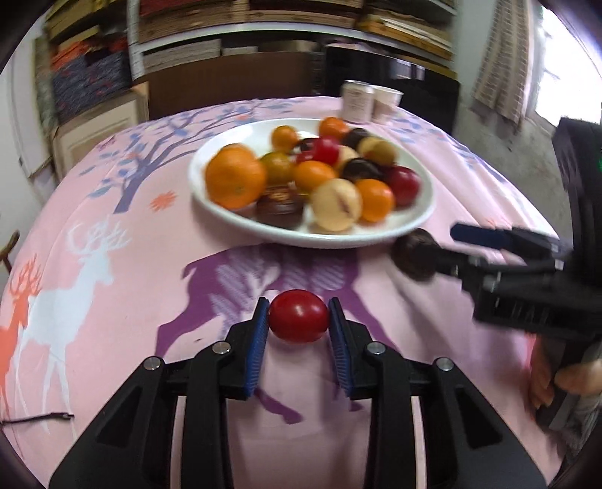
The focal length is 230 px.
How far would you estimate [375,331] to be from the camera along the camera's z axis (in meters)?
0.140

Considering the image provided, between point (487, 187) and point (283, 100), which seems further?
point (283, 100)

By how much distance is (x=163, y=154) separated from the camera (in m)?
0.299

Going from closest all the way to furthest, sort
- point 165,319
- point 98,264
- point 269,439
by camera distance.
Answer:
point 269,439, point 165,319, point 98,264

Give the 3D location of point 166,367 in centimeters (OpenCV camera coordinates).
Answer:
(-4.4, 4.0, 6.1)

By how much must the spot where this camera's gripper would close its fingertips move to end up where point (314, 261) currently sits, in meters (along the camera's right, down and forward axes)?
(0.013, -0.025, 0.046)

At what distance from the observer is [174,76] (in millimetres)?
745

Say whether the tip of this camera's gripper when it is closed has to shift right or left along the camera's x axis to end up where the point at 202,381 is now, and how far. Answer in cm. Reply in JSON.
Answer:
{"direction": "left", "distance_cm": 2.8}

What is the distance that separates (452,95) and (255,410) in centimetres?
175.6

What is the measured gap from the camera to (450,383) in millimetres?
50

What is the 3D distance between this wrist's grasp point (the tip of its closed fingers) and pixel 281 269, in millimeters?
46

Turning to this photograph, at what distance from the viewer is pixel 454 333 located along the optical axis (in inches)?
5.30

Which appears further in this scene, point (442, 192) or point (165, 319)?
point (442, 192)

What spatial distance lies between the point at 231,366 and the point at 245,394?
0.45 inches

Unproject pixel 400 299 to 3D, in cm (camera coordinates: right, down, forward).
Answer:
(7.6, 3.8, 15.6)

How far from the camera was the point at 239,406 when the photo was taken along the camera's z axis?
105mm

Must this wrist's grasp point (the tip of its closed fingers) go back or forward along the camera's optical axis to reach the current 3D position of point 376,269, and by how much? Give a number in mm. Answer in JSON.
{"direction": "forward", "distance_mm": 43}

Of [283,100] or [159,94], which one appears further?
[159,94]

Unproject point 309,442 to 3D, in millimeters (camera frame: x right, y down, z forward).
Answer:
(7, 105, 92)

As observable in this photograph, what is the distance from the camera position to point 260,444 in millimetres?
90

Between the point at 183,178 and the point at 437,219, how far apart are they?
0.984 feet

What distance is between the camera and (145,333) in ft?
0.415

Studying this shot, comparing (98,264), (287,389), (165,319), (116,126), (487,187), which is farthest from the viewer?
(116,126)

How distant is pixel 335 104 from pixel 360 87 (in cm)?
16.1

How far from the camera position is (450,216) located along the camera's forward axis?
0.225m

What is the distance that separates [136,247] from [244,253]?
107mm

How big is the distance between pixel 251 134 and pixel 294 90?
94.2 centimetres
